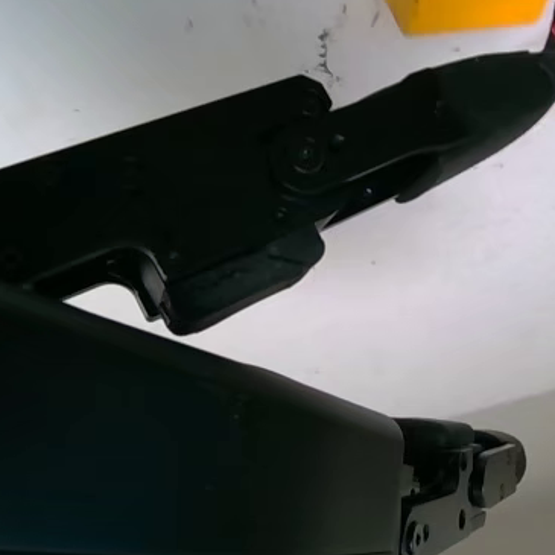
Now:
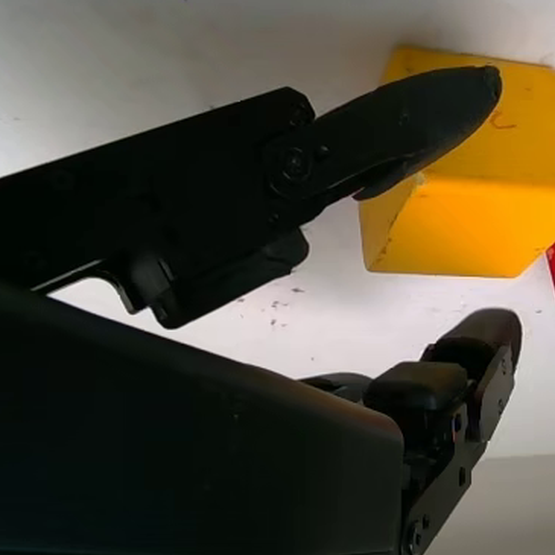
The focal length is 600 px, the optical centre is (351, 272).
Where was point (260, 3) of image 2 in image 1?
out of view
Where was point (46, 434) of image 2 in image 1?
on the gripper
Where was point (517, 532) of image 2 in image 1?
out of view
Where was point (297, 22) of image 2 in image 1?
out of view
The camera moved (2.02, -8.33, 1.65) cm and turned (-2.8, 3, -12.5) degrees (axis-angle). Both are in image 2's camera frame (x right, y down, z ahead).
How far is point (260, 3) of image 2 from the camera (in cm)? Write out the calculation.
In image 1: out of view, so can't triangulate
Depth by eye ≈ 14.8 cm
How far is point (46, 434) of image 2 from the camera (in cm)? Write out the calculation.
In image 1: it moves with the camera, so can't triangulate
Depth by eye ≈ 5.3 cm
